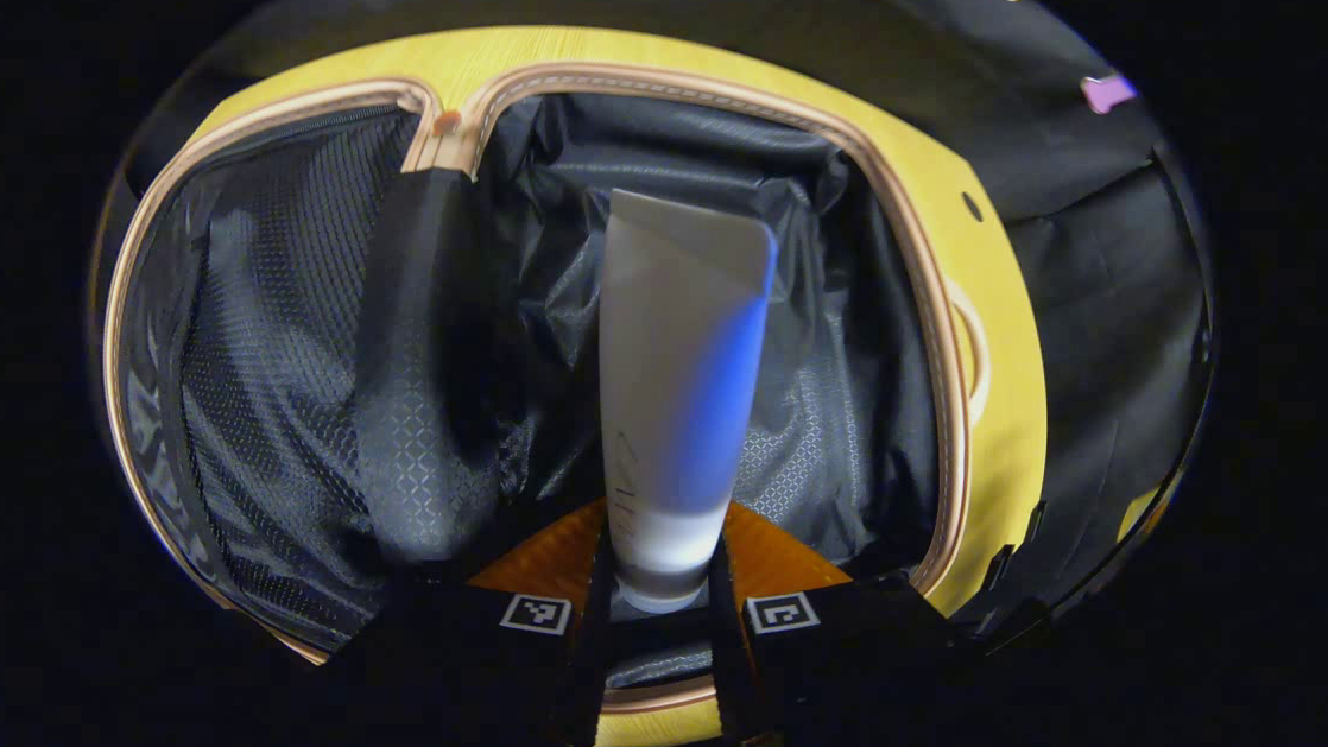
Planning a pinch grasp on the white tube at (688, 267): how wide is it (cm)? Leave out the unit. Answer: 3.0
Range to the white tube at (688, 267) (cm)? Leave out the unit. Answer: 5.9
